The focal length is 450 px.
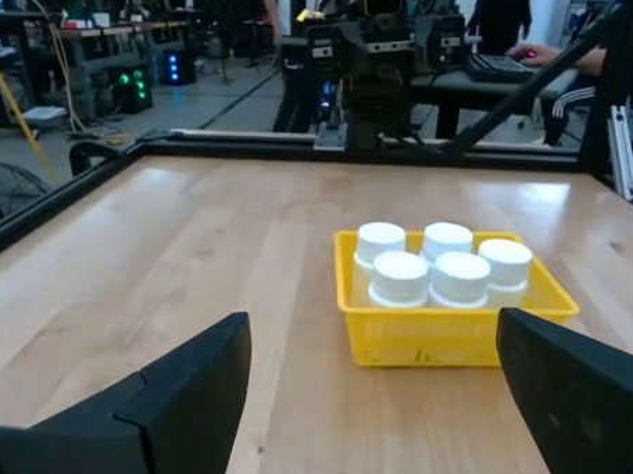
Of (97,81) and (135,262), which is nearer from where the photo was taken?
(135,262)

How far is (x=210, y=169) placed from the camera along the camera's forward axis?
693mm

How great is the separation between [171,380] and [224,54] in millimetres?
5060

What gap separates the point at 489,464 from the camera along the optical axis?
246mm

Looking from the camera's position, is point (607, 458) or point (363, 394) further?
point (363, 394)

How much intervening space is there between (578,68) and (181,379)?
0.807m

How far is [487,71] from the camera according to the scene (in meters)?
1.089

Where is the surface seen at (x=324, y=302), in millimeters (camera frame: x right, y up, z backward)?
(7, -56, -384)

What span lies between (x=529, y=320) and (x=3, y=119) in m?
4.382

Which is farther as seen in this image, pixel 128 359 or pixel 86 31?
pixel 86 31

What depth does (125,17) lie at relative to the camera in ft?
13.407

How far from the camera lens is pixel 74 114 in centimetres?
378.2

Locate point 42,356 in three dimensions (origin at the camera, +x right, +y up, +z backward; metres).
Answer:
(-0.195, -0.086, -0.322)

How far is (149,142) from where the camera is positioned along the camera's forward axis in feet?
2.482

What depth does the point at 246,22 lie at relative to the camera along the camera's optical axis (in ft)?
15.138

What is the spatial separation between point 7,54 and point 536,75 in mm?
4373

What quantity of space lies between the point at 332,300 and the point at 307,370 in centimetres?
8.8

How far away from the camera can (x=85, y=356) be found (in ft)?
1.057

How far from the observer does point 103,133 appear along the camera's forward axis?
3584 millimetres

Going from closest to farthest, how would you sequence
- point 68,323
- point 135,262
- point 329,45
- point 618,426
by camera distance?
point 618,426 < point 68,323 < point 135,262 < point 329,45

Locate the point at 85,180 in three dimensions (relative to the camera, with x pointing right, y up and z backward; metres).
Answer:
(-0.306, 0.074, -0.604)

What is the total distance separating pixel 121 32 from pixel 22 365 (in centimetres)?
429.9

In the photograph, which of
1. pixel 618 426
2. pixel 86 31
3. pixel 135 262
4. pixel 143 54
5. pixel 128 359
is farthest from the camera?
pixel 143 54
